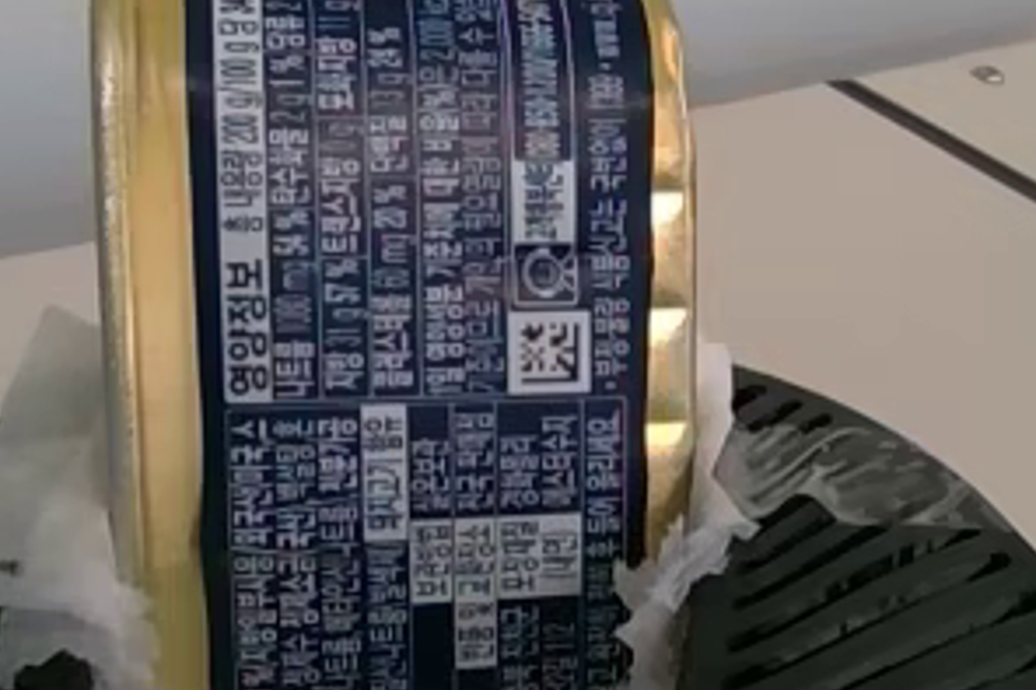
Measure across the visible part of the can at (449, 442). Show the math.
True span ≈ 4.5 cm
Opposite edges: (114, 456), (691, 433)
Apparent span = √((691 - 114)² + (456 - 433)²) = 577 px
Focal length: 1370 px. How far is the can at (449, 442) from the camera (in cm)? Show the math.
Depth = focal length · true span / apparent span = 1370 · 4.5 / 577 = 10.7 cm
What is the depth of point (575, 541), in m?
0.109
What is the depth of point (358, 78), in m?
0.102
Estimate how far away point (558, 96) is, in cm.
10.5
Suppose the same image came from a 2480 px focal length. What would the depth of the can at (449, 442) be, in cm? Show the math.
Depth = focal length · true span / apparent span = 2480 · 4.5 / 577 = 19.3 cm
